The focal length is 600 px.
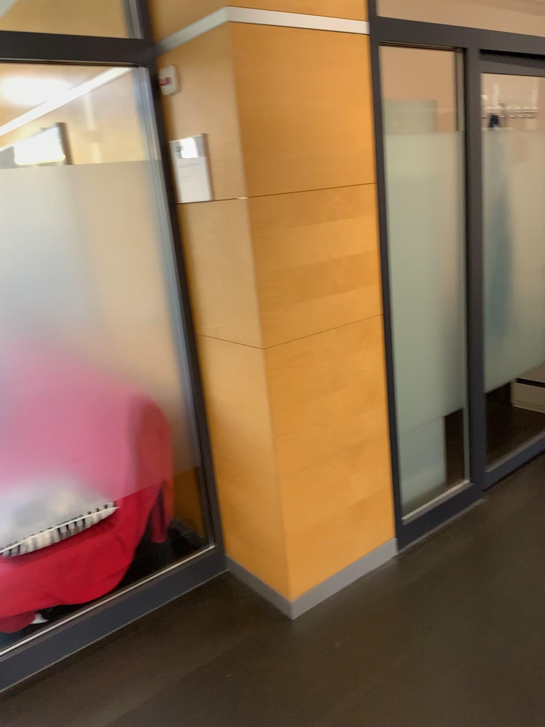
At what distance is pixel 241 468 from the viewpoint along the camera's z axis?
2.27m

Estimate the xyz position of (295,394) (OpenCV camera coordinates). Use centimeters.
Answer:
(9, 14, 220)

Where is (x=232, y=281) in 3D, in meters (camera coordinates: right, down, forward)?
(-0.13, -0.25, 2.04)

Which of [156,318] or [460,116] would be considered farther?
[460,116]

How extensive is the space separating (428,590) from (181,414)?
121cm

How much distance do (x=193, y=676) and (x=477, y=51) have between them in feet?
8.81

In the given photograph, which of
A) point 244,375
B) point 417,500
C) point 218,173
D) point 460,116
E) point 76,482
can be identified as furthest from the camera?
point 417,500

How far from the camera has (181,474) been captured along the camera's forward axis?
2713 mm

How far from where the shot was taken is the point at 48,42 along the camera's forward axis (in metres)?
1.99

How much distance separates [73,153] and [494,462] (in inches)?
103

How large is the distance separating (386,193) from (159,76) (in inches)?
40.7

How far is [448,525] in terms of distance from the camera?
2.81m

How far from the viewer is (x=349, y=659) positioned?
2072 mm

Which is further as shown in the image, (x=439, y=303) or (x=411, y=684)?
(x=439, y=303)

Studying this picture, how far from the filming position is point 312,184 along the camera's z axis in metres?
2.11

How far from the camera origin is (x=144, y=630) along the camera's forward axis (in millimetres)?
2330

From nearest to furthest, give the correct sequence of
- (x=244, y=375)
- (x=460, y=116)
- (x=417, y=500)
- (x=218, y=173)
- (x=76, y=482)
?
(x=218, y=173), (x=244, y=375), (x=76, y=482), (x=460, y=116), (x=417, y=500)

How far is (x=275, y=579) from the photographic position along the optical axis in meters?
2.32

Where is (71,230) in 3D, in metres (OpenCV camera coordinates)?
(-0.69, -0.43, 2.08)

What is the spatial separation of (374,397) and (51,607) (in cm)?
151

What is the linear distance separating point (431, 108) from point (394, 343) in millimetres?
1007

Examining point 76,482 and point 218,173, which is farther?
point 76,482

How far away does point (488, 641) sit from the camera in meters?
2.09
